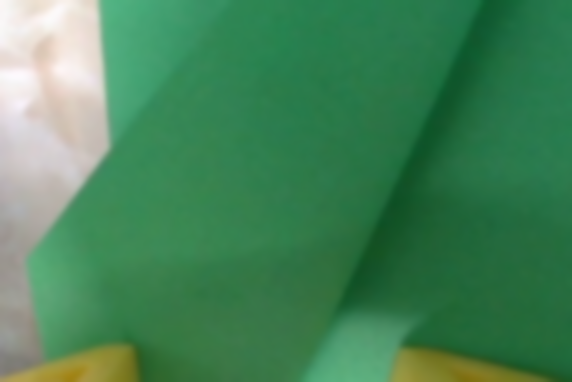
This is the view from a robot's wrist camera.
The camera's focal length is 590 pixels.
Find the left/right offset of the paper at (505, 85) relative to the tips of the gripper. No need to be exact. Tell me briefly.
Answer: Around 3cm right.
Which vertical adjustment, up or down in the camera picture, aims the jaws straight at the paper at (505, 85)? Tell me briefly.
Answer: That's a move up.
